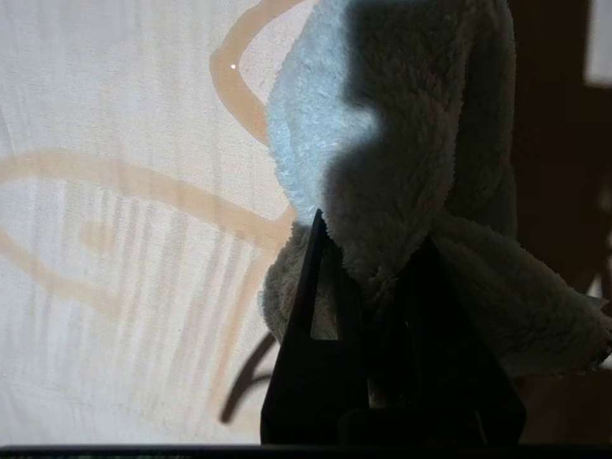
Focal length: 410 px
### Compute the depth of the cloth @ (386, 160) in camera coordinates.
Roughly 9.4 cm.

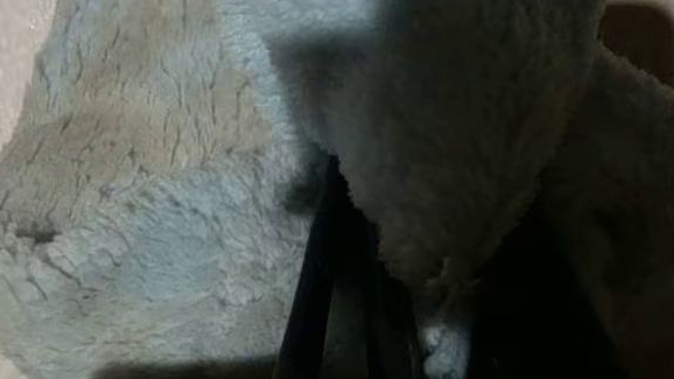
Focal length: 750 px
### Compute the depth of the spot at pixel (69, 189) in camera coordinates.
Roughly 12.9 cm.

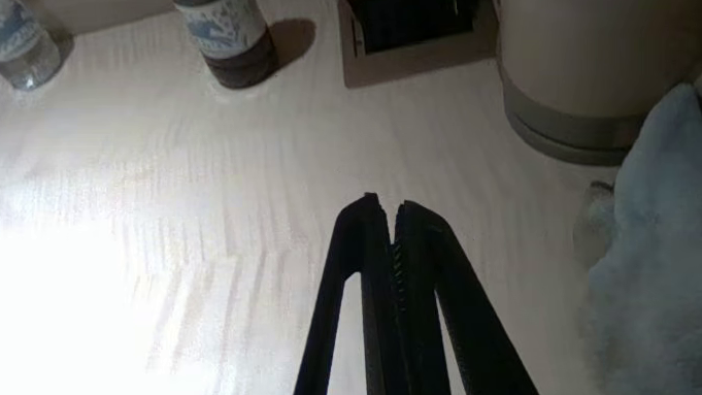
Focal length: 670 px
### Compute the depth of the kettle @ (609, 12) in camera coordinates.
Roughly 37.6 cm.

